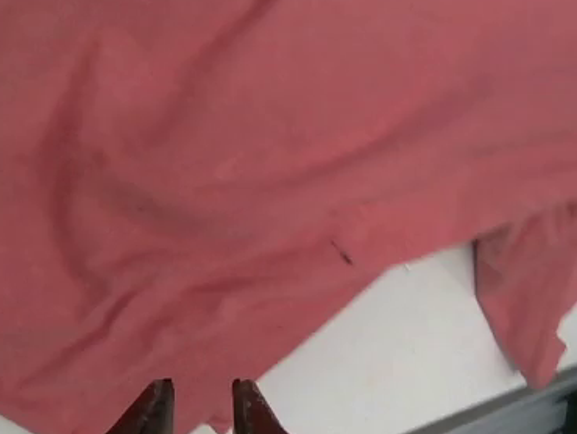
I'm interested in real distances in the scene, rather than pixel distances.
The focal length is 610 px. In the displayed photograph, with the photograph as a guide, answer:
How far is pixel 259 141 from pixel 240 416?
0.18m

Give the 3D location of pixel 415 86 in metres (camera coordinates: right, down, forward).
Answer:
(0.064, -0.066, 0.325)

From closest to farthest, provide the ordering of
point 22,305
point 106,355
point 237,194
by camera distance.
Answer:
1. point 22,305
2. point 106,355
3. point 237,194

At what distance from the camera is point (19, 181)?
227 millimetres

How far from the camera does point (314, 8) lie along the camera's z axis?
11.16 inches

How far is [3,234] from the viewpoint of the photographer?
227 mm

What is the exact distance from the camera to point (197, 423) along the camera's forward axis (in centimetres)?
29.0

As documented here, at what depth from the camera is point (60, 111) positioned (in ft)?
0.76

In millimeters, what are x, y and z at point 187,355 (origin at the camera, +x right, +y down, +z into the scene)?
(-48, 65, 281)

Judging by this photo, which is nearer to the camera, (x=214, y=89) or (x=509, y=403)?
(x=214, y=89)

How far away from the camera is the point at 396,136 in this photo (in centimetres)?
32.6

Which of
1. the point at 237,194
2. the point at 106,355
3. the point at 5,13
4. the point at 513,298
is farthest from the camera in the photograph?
the point at 513,298

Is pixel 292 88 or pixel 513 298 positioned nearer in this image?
pixel 292 88

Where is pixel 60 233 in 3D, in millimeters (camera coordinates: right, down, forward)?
(-92, 6, 239)

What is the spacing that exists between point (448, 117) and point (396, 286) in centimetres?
9.6

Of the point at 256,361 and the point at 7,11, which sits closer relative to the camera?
the point at 7,11

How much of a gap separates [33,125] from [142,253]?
6.9cm

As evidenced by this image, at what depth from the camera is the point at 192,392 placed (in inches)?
11.26

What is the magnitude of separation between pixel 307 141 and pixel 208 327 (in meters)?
0.10

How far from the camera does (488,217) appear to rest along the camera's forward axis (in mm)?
373

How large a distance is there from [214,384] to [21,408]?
0.09 m

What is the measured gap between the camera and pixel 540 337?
17.25 inches

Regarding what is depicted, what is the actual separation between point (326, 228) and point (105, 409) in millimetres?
139
